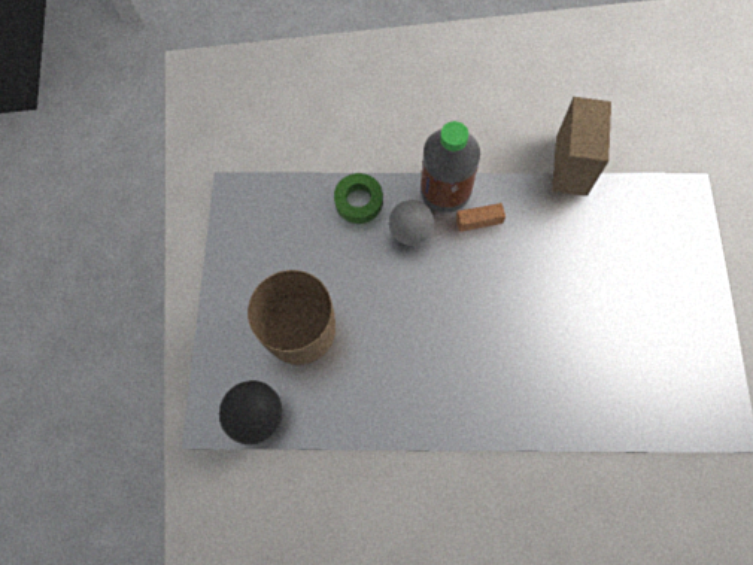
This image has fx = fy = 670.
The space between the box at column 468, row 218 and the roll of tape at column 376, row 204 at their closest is 93 millimeters.
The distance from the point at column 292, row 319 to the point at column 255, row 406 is 127 millimeters.
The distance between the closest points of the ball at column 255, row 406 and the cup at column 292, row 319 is 31 millimeters.
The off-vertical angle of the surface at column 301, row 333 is 90°.
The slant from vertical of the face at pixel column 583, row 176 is 0°.
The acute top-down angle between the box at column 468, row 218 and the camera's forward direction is 83°.
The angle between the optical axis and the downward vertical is 18°.
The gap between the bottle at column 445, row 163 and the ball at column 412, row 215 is 14 millimeters.
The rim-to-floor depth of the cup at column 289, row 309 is 80 millimeters.
